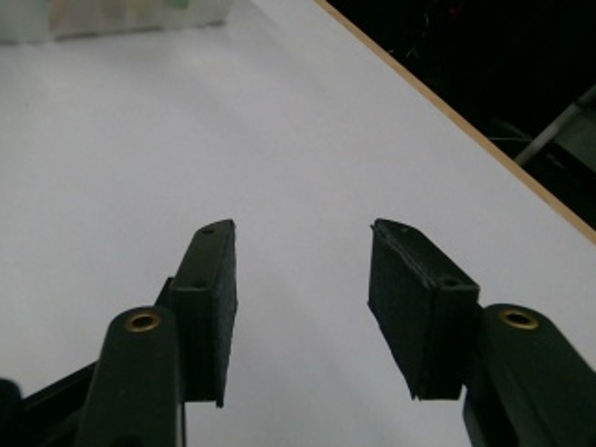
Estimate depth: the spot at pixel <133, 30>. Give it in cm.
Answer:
31.9 cm
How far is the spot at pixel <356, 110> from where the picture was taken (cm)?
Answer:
36.8 cm
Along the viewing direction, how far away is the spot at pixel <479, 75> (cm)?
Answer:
159.0 cm
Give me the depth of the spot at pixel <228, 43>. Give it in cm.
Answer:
36.2 cm
